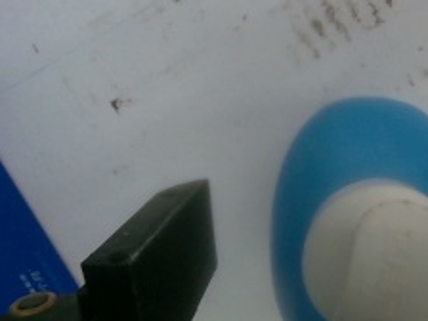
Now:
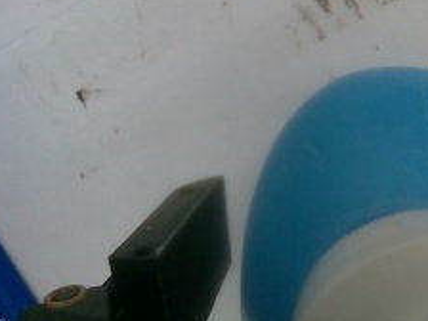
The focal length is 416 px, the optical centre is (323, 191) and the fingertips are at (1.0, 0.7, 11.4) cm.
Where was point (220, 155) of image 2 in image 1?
[234, 155]
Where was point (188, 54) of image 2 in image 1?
[205, 70]
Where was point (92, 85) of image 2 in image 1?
[125, 95]
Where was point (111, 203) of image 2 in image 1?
[140, 196]
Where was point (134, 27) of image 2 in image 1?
[161, 48]
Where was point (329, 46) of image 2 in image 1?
[324, 64]
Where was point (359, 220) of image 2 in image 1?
[341, 185]
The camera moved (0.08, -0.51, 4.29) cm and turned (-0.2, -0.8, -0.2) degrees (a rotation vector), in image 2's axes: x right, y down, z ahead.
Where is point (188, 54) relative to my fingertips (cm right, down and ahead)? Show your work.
Match in image 1: (205, 70)
Lens distortion: small
With the camera's turn undone = (205, 70) rotated by (0.2, 0.8, 0.2) degrees = (212, 68)
Parallax in x = 212 − 188 = 24 px
Pixels from centre = 212 − 323 = -111 px
Depth = (focal length × move right − pixels from centre × move ahead) / parallax = (416 × 0.08 − (-111) × 4.29) / 24 = (33.28 − (-476.19)) / 24 = 509.47 / 24 = 21.2 cm
Right of the camera = (x − centre x) × depth / focal length = (188 − 323) × 21.2 / 416 = -6.9 cm
Down from the camera = (y − centre y) × depth / focal length = (54 − 191) × 21.2 / 416 = -7.0 cm
Offset = (right, down, depth) − fingertips = (-6.9, -7.0, 21.2) − (1.0, 0.7, 11.4) = (-7.9, -7.7, 9.8) cm
Between the fingers? no
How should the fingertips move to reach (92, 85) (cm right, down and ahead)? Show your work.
Match in image 1: (125, 95)
Lens distortion: small
With the camera's turn undone = (125, 95) rotated by (0.2, 0.8, 0.2) degrees = (132, 93)
Parallax in x = 132 − 92 = 40 px
Pixels from centre = 132 − 323 = -191 px
Depth = (focal length × move right − pixels from centre × move ahead) / parallax = (416 × 0.08 − (-191) × 4.29) / 40 = (33.28 − (-819.39)) / 40 = 852.67 / 40 = 21.3 cm
Right of the camera = (x − centre x) × depth / focal length = (92 − 323) × 21.3 / 416 = -11.8 cm
Down from the camera = (y − centre y) × depth / focal length = (85 − 191) × 21.3 / 416 = -5.4 cm
Offset = (right, down, depth) − fingertips = (-11.8, -5.4, 21.3) − (1.0, 0.7, 11.4) = (-12.8, -6.1, 9.9) cm
Between the fingers? no
